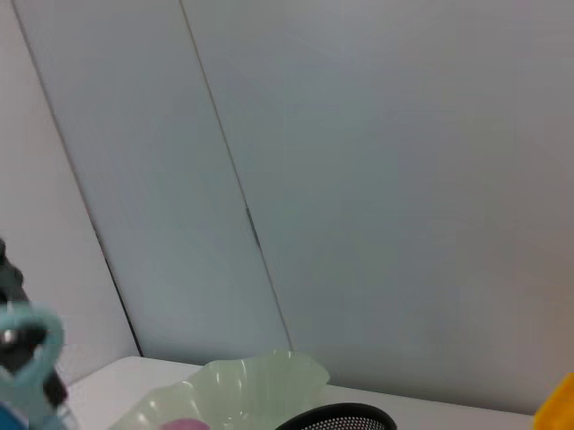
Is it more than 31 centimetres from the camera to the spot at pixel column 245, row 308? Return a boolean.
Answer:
true
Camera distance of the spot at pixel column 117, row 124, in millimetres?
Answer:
746 millimetres
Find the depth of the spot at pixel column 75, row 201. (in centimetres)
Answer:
87.8 centimetres
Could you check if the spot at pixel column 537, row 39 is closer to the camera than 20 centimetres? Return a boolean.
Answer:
false
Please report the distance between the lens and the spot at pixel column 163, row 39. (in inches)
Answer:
24.4 inches
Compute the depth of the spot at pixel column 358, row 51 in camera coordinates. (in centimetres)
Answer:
44.9 centimetres
